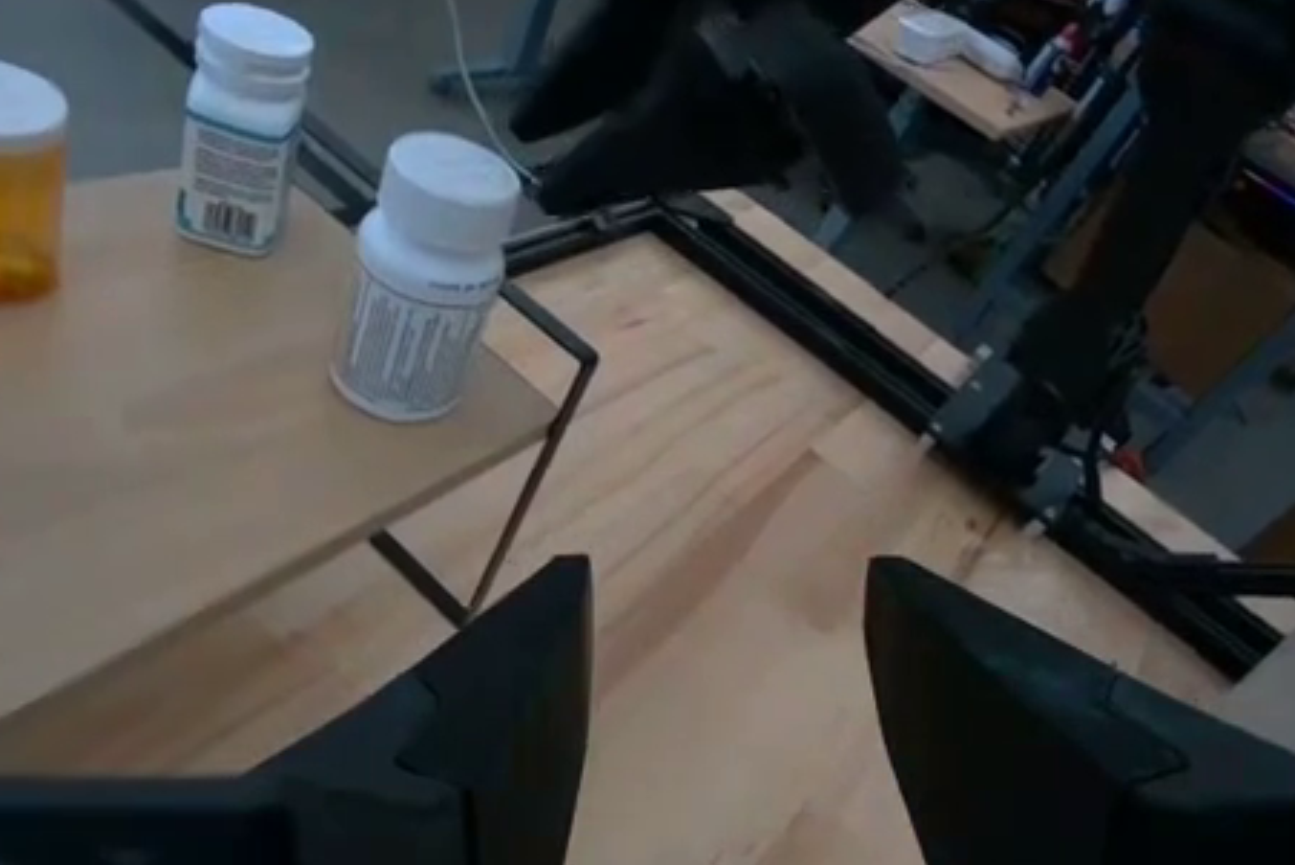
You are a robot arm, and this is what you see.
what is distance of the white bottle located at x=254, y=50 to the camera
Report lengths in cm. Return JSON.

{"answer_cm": 32.5}

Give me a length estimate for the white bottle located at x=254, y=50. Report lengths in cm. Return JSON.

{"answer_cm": 9.0}

